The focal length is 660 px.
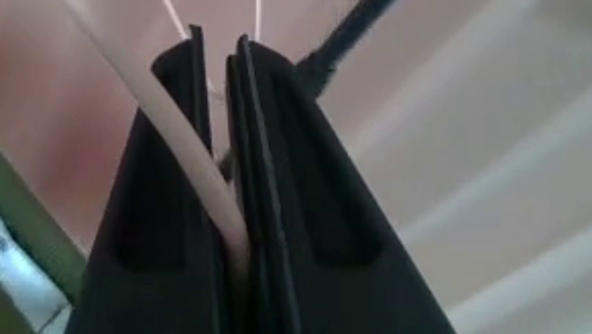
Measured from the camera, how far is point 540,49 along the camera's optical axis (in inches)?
32.58

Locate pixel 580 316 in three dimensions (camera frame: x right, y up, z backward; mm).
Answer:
(414, -218, -1112)

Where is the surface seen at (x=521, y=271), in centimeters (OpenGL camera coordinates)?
(32.0, -14.9, -106.5)

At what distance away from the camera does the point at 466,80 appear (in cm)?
86.6

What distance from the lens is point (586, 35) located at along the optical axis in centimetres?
80.6

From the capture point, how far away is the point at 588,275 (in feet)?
3.41

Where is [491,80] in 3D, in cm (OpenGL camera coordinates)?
(23.5, 10.9, -86.7)

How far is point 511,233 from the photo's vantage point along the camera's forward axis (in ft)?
3.36

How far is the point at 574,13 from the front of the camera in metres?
0.78

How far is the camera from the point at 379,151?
97.5cm

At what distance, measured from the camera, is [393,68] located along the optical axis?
847 mm

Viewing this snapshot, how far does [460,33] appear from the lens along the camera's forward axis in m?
0.80
